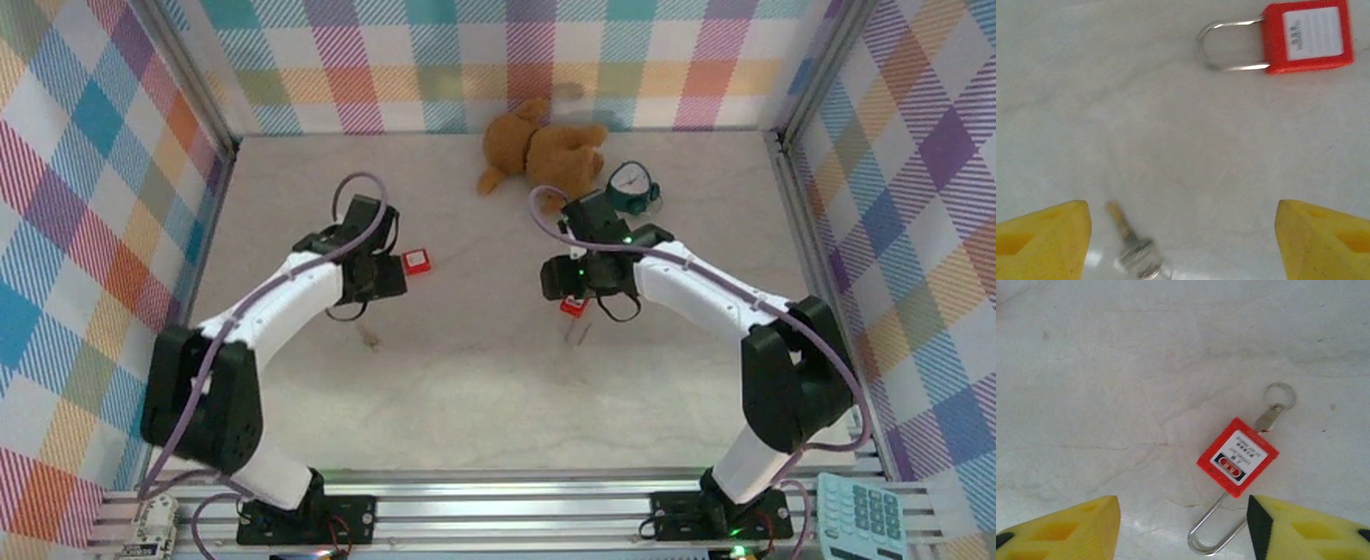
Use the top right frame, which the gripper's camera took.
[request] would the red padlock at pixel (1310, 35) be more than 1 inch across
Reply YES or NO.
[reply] YES
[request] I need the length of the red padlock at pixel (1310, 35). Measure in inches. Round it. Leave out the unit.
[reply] 3
